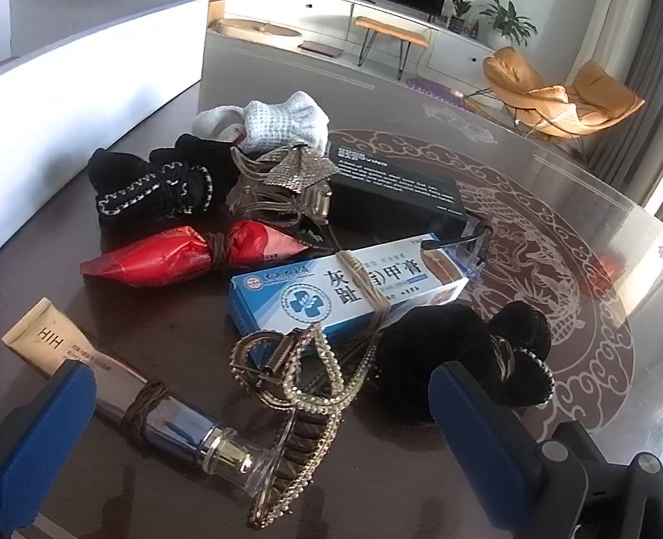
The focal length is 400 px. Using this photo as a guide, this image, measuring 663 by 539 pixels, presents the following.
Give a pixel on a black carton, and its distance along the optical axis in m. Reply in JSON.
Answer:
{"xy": [393, 193], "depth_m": 0.253}

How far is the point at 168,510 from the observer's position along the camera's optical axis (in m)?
0.123

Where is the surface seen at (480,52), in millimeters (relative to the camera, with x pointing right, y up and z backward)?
(1115, 1480, -2377)

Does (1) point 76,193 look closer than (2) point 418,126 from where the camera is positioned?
Yes

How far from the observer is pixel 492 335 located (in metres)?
0.186

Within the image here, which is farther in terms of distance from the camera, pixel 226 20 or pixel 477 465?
pixel 226 20

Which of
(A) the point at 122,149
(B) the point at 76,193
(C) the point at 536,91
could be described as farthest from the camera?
(C) the point at 536,91

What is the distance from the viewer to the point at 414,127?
0.445 m

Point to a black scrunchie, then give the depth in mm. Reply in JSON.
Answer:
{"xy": [152, 183], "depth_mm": 196}

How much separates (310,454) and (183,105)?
1.087ft

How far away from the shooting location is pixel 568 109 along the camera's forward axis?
158.6cm

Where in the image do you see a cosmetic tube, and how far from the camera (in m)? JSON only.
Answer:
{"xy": [113, 378], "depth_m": 0.134}

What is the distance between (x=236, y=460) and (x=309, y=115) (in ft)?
0.812

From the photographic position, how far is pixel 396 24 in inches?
93.19

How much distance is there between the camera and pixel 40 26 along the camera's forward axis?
0.326 metres

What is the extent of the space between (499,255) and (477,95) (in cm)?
226.5

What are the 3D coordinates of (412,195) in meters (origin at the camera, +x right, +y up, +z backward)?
(0.054, 0.048, -0.258)

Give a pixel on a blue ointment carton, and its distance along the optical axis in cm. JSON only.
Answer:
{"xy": [334, 293], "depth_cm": 19.1}

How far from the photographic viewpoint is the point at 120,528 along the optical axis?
4.34 inches

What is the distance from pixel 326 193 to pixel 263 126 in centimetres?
10.5

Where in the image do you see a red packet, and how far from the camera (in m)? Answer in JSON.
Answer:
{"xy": [191, 254], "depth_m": 0.188}

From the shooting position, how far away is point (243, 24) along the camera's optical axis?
94.84 inches

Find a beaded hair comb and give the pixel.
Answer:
(308,417)
